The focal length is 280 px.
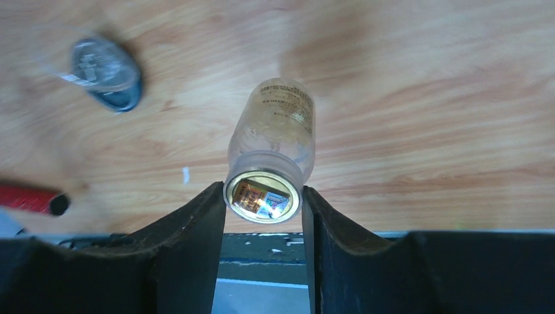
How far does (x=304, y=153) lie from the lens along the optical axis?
14.8cm

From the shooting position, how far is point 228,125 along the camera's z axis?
286 millimetres

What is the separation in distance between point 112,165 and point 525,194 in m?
0.465

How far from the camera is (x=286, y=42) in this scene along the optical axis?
0.219 meters

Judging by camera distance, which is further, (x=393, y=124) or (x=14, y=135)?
(x=14, y=135)

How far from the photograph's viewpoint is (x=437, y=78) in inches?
8.04

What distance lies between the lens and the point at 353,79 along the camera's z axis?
0.222 m

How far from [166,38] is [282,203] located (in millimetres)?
195

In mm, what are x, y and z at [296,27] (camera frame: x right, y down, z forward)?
(17, -96, 210)

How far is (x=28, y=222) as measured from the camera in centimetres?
60.7

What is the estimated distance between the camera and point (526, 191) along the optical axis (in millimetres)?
238

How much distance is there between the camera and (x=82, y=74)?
0.274 metres

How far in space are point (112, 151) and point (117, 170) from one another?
3.5 centimetres

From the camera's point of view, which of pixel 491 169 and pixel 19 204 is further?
pixel 19 204

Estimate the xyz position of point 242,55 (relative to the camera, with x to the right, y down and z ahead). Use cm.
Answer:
(-2.7, -8.4, 23.6)

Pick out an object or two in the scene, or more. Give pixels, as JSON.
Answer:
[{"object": "clear pill bottle", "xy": [275, 123]}]

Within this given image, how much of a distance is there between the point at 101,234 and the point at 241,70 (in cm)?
48.1

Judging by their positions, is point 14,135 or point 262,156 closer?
point 262,156
